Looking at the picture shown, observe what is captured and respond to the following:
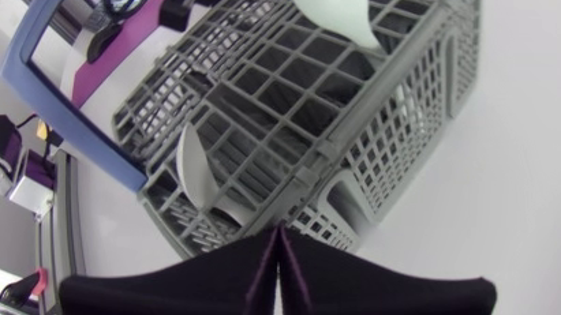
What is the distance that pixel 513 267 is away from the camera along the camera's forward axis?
145mm

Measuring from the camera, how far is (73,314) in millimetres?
38

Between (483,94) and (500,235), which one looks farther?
(483,94)

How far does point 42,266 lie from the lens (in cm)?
30.1

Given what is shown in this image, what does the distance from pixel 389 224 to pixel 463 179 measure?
0.200 ft

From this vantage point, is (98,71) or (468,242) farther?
(98,71)

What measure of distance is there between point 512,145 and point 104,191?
1.465 ft

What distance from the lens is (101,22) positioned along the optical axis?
0.793 meters

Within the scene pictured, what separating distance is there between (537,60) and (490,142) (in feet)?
0.334

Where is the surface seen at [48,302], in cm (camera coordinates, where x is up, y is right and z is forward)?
(-17.6, -27.9, 26.6)

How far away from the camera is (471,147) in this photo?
194mm

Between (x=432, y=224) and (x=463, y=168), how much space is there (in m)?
0.046

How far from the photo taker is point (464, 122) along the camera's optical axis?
204 mm

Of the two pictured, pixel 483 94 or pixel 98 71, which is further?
pixel 98 71

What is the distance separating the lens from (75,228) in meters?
0.350

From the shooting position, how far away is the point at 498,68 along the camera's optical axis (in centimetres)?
20.8

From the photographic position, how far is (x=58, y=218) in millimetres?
330

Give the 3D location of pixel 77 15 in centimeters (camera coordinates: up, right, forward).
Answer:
(199.4, -288.6, 337.2)

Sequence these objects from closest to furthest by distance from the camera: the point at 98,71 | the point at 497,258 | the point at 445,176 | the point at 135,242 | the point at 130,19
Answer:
the point at 497,258
the point at 445,176
the point at 135,242
the point at 98,71
the point at 130,19

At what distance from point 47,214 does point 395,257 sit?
43.7 centimetres

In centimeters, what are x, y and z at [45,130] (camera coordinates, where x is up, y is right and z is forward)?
(5.2, -46.6, 48.8)

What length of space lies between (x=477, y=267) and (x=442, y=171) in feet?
0.238

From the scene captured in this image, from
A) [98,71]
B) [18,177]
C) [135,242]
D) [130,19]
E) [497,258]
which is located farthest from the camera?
[130,19]
